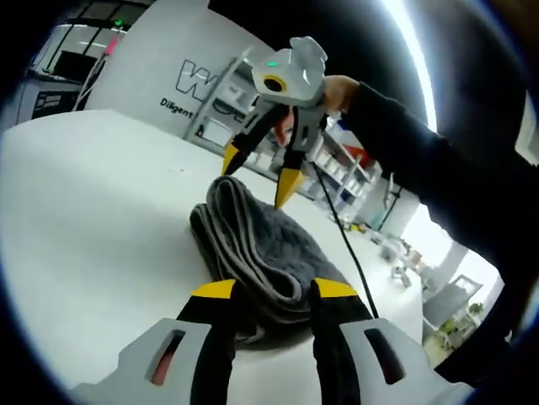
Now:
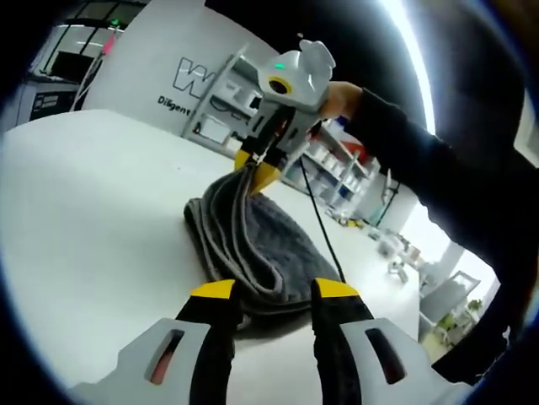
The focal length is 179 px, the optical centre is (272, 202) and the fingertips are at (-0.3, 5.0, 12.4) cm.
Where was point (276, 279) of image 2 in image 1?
[293, 286]
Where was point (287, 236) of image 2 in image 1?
[297, 243]
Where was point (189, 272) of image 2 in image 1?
[196, 278]
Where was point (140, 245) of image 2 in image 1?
[145, 249]
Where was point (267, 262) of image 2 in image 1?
[280, 272]
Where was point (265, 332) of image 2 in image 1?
[280, 342]
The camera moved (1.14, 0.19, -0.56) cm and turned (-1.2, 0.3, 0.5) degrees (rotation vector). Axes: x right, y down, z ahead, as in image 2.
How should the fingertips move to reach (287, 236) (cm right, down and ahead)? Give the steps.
Same point in image 1: (297, 243)
Lens distortion: small
Corrected for the turn = (297, 243) rotated by (1.2, -0.3, -0.5) degrees = (296, 239)
Parallax in x = 296 − 287 = 9 px, too small to triangulate
Depth by eye ≈ 22.1 cm
Right of the camera = (x − centre x) × depth / focal length = (287 − 272) × 22.1 / 179 = 1.9 cm
Down from the camera = (y − centre y) × depth / focal length = (236 − 202) × 22.1 / 179 = 4.2 cm
From the fingertips = (right, down, depth) − fingertips = (1.9, 4.2, 22.1) − (-0.3, 5.0, 12.4) = (2.2, -0.8, 9.7) cm
If I closed now, would that point be between the fingertips? no
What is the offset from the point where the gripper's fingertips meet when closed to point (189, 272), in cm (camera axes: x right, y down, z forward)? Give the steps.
Same point in image 1: (196, 278)
Lens distortion: too large to triangulate
Depth by eye ≈ 15.0 cm
Right of the camera ≈ -8.1 cm
Down from the camera ≈ 6.8 cm
From the fingertips = (right, down, depth) − fingertips = (-8.1, 6.8, 15.0) − (-0.3, 5.0, 12.4) = (-7.8, 1.8, 2.6) cm
If I closed now, would that point be between the fingertips? no
